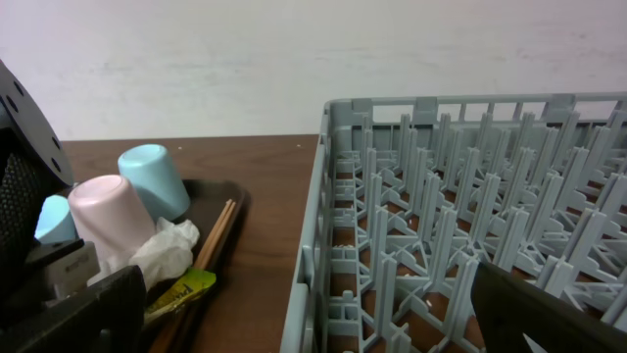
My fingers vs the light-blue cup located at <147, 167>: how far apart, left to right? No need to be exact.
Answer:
7 in left
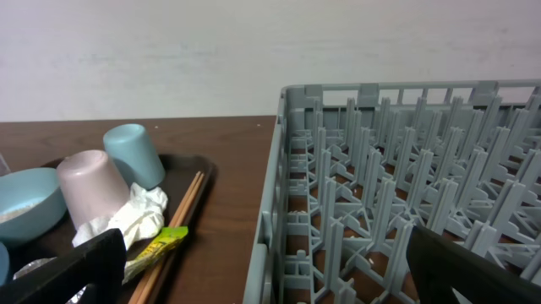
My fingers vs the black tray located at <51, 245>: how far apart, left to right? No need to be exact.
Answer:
10 in left
